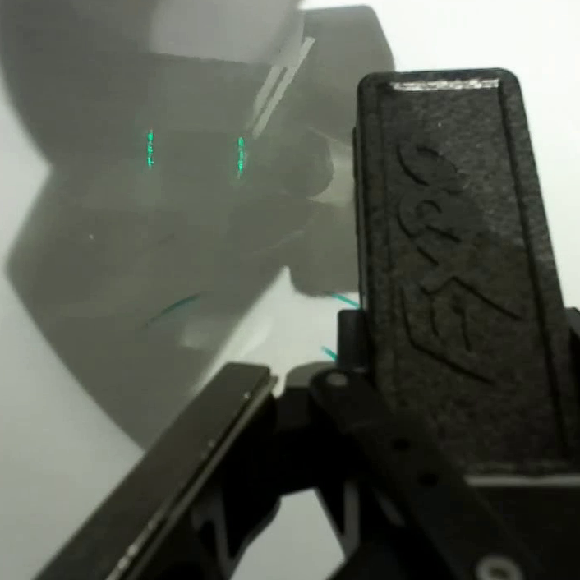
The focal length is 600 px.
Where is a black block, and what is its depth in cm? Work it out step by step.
Position in the image: (444, 203)
Edge pixels: (359, 294), (554, 260)
Span in pixels = sqrt((554 - 359)**2 + (294 - 260)**2) = 198 px
Physical span ~ 4.9 cm
Depth = focal length * physical span / span in pixels = 600 * 4.9 / 198 = 14.8 cm
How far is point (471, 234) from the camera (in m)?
0.154
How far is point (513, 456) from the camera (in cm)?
13.1
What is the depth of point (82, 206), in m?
0.266
